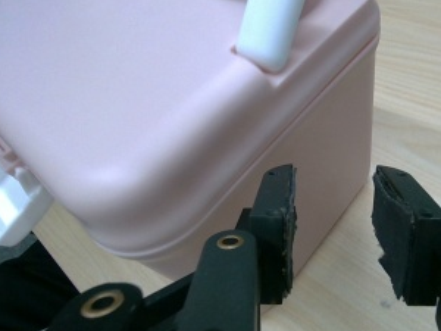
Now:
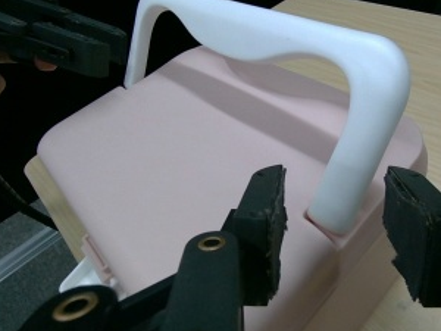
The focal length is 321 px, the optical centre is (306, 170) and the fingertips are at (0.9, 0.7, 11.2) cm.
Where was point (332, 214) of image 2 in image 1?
[263, 45]
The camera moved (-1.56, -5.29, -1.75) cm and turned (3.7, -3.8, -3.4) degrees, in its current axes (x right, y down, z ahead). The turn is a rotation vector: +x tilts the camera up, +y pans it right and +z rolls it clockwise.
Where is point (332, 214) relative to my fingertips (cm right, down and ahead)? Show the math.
Match in image 1: (263, 45)
Lens distortion: small
Without the rotation = (263, 45) rotated by (-3.7, 3.8, 3.4) degrees = (292, 67)
Shift in y = 67 - 214 = -147 px
Pixels from centre = 67 - 170 = -103 px
Depth = (focal length * move down - pixels from centre * move ahead) / shift = (321 * (-5.29) - (-103) * (-1.75)) / (-147) = (-1698.09 - 180.25) / (-147) = -1878.34 / (-147) = 12.8 cm
Right of the camera = (x - centre x) * depth / focal length = (332 - 306) * 12.8 / 321 = 1.0 cm
Down from the camera = (y - centre y) * depth / focal length = (214 - 170) * 12.8 / 321 = 1.8 cm
From the fingertips = (right, down, depth) - fingertips = (1.0, 1.8, 12.8) - (0.9, 0.7, 11.2) = (0.1, 1.1, 1.6) cm
If I closed now, would that point be between the fingertips? maybe
